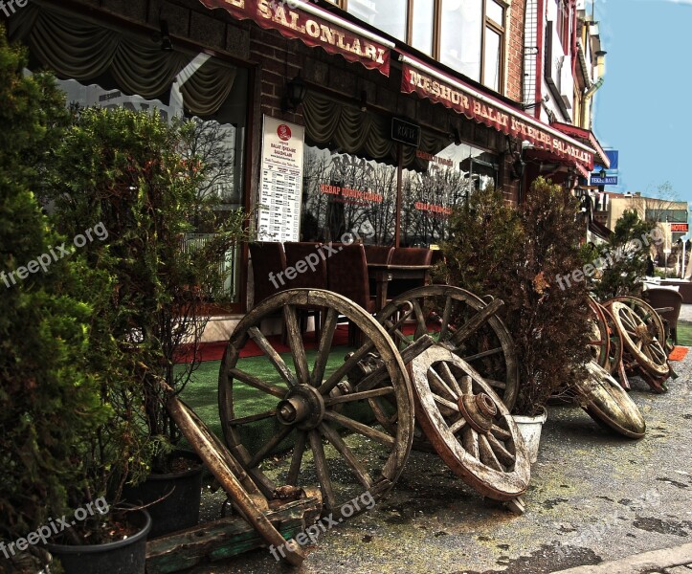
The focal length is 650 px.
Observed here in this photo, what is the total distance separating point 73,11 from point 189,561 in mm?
5133

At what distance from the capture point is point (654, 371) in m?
7.33

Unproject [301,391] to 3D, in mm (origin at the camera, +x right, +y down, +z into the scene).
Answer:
(-239, 556, 3455)

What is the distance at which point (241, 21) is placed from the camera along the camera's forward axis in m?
7.27

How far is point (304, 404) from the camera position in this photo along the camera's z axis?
3406mm

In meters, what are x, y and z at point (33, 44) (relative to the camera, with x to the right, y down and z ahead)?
(-2.67, -2.07, 5.57)

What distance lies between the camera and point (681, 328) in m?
14.9

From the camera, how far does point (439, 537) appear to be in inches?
131

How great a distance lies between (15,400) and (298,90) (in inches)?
252

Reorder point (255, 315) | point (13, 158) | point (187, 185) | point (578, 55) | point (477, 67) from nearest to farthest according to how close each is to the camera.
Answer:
point (13, 158) < point (187, 185) < point (255, 315) < point (477, 67) < point (578, 55)

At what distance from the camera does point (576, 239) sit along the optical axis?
4.95 m

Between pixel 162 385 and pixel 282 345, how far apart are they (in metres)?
4.04

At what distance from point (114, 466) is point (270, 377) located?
3.09 m

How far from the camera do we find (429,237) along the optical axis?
36.6 ft

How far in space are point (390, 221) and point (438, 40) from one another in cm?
367

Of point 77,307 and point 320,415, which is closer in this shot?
point 77,307

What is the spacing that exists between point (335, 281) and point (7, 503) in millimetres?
4860

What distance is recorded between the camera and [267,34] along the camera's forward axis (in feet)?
25.2

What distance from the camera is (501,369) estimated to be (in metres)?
4.93

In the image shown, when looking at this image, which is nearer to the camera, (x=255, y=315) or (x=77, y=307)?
(x=77, y=307)

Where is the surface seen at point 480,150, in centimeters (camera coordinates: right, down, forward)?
(261, -263, 1258)

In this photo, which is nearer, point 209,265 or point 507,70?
point 209,265

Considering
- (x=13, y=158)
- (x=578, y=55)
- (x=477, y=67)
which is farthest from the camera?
(x=578, y=55)
